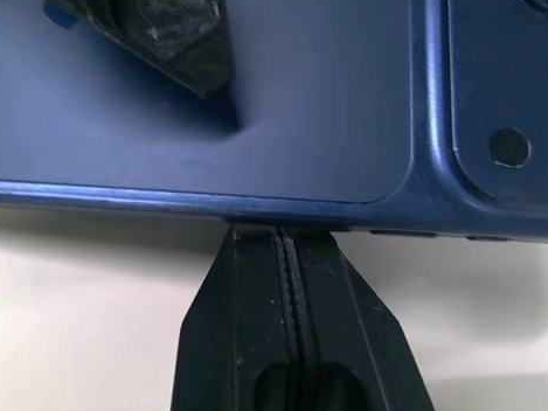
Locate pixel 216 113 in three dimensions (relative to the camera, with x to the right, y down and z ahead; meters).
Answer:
(-0.011, -0.017, 0.083)

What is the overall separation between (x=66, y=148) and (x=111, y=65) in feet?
0.058

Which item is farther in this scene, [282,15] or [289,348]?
[282,15]

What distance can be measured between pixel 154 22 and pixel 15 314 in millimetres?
75

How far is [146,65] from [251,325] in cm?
5.2

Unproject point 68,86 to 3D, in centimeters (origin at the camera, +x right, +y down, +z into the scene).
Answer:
(-3.8, -2.2, 8.2)

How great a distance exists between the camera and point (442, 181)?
8.3 cm

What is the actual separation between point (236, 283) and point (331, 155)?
0.029 meters

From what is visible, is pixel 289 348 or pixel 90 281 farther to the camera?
pixel 90 281

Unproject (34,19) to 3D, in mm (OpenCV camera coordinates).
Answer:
(-46, -36, 84)

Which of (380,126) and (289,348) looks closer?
(289,348)

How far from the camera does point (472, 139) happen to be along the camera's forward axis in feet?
0.273

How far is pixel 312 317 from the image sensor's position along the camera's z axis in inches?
2.57

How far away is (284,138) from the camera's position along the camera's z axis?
0.083 m

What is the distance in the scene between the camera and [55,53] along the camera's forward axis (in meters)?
0.083

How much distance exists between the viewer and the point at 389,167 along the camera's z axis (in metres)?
0.084

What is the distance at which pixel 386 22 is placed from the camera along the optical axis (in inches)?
3.49

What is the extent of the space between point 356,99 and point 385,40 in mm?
13

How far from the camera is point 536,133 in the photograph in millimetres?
84

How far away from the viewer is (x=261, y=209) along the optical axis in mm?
81
